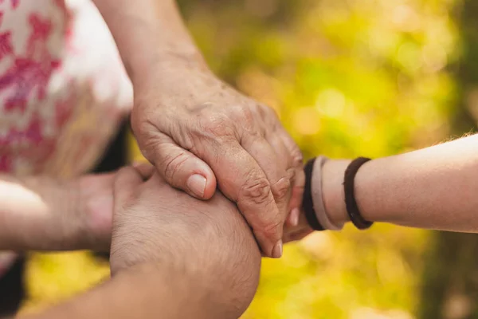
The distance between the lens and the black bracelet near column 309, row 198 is 534 mm.
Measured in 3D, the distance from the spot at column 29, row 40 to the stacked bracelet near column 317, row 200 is 224 mm.
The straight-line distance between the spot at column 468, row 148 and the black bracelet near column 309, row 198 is 119 mm.
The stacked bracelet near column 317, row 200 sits 529 mm from the camera.
